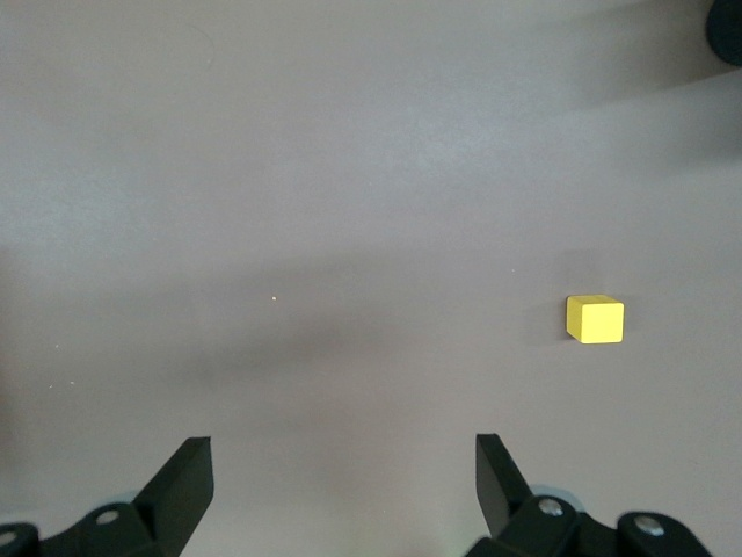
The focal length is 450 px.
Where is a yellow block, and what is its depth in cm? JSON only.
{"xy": [595, 319], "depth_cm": 53.8}
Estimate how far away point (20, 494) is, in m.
0.659
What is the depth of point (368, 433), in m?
0.626
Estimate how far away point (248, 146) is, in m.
0.557
